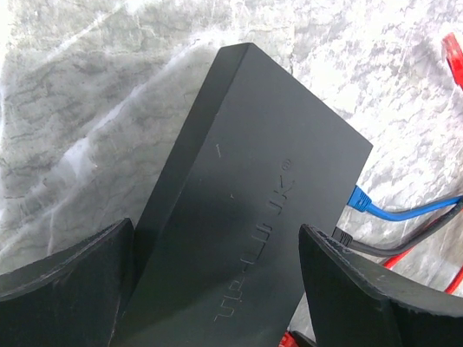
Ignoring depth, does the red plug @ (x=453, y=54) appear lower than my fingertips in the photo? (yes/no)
no

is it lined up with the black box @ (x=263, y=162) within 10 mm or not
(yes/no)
no

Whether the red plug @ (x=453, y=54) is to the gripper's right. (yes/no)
yes

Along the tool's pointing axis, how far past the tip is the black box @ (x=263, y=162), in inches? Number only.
1.0

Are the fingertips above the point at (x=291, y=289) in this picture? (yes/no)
yes

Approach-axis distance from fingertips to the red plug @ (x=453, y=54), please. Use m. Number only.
0.151

